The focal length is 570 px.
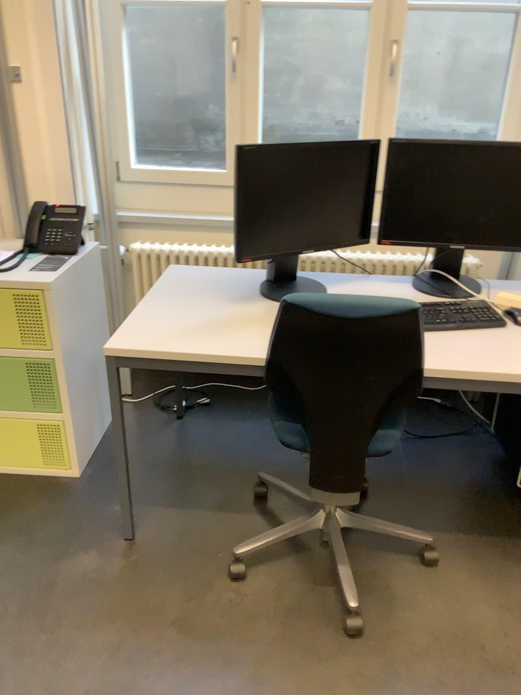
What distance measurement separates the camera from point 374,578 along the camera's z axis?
181cm

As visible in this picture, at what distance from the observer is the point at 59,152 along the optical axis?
2322 millimetres

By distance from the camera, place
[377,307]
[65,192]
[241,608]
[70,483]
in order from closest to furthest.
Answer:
[377,307], [241,608], [70,483], [65,192]

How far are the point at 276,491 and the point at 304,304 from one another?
0.97m

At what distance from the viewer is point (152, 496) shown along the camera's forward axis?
216 cm

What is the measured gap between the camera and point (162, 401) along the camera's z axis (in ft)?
8.98

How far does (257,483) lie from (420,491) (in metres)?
0.63

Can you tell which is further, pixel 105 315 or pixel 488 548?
pixel 105 315

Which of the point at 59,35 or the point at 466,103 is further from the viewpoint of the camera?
the point at 466,103

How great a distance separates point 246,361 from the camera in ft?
5.34

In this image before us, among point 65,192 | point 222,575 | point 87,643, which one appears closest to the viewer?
point 87,643

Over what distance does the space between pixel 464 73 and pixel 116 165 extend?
2839mm

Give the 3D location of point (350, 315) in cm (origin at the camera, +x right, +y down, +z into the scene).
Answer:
(22, -6, 139)

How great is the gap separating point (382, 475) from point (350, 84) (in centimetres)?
317

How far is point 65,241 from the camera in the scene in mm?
2188

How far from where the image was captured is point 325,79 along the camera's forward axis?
14.0 ft

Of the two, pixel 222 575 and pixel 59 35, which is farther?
pixel 59 35

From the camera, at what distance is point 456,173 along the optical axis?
1.95m

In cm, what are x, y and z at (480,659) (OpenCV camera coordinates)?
(61, 88, 158)

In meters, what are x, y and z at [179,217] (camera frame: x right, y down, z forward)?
(-0.39, -0.60, 2.82)

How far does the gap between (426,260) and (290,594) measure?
1494 millimetres

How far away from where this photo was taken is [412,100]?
4.33 m

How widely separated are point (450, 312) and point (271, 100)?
2.91m
